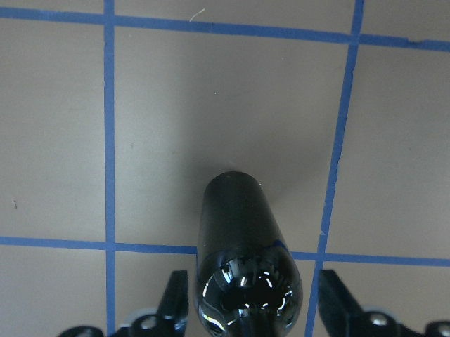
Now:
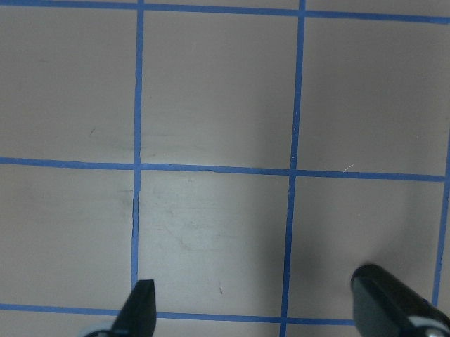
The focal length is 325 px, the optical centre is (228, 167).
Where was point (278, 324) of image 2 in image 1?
[103, 251]
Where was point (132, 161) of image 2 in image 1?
out of view
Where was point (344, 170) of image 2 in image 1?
[190, 18]
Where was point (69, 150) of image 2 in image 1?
out of view
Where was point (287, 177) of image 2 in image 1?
[102, 27]
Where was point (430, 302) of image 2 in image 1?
[318, 226]
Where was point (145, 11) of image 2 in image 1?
out of view
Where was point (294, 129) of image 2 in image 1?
out of view
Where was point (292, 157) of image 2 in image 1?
out of view
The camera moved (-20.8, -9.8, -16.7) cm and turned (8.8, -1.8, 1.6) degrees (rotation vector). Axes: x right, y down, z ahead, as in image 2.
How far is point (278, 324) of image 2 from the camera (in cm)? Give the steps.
Same point in image 1: (103, 251)
Lens distortion: small
Without the rotation = (103, 251) rotated by (-8.8, 1.8, -1.6) degrees = (111, 309)
Parallax in x = 111 - 278 = -167 px
Pixels from centre = 111 - 228 = -117 px
Depth = (focal length * move right - pixels from centre * move ahead) / parallax = (325 * (-20.8) - (-117) * (-16.7)) / (-167) = (-6760 - 1953.9) / (-167) = -8713.9 / (-167) = 52.2 cm
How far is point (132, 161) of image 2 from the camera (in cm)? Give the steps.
Same point in image 1: out of view, so can't triangulate
Depth ≈ 50.1 cm
